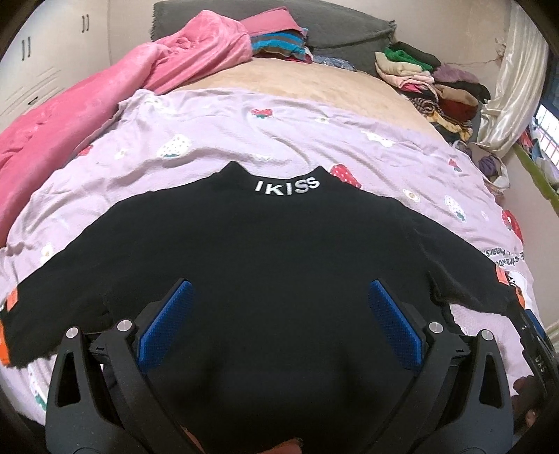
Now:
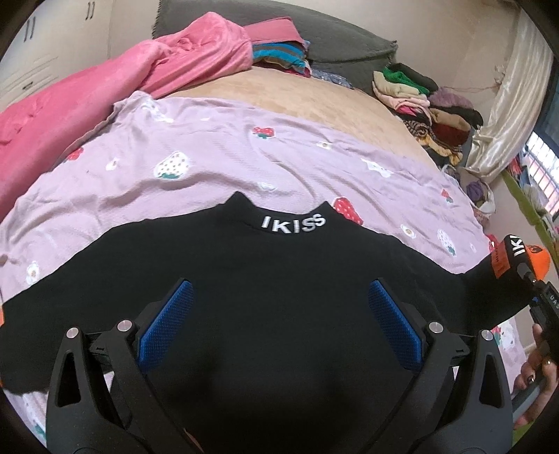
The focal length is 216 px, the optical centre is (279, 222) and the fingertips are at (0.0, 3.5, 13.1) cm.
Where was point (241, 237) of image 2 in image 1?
[236, 201]
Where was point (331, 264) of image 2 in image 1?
[326, 223]
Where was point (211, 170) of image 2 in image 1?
[208, 146]
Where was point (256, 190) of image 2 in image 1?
[251, 161]
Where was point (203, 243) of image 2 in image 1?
[200, 207]
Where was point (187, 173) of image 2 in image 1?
[186, 151]
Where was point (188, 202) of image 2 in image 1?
[188, 175]
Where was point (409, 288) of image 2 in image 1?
[416, 250]
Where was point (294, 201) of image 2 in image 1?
[289, 169]
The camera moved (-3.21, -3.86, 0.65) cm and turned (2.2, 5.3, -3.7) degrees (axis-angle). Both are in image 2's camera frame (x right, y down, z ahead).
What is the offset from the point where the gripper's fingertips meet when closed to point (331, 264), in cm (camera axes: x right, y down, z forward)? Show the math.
Match in image 1: (326, 223)
Lens distortion: too large to triangulate
Depth ≈ 25.7 cm
Right of the camera ≈ 6.4 cm
Down from the camera ≈ 5.2 cm
From the fingertips = (right, down, depth) - fingertips = (6.4, 5.2, 25.7) - (0.0, 3.5, 13.1) = (6.4, 1.7, 12.6) cm
Between the fingers? no
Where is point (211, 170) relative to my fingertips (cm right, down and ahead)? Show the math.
Match in image 1: (208, 146)
Lens distortion: too large to triangulate
Depth ≈ 29.5 cm
Right of the camera ≈ -9.9 cm
Down from the camera ≈ -7.5 cm
From the fingertips = (right, down, depth) - fingertips = (-9.9, -7.5, 29.5) - (0.0, 3.5, 13.1) = (-9.9, -11.0, 16.4) cm
Between the fingers? no
